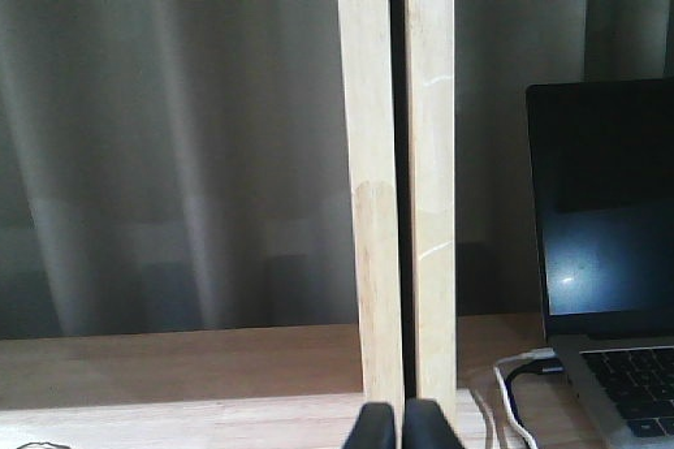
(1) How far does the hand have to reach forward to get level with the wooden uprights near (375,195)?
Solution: 14.1 cm
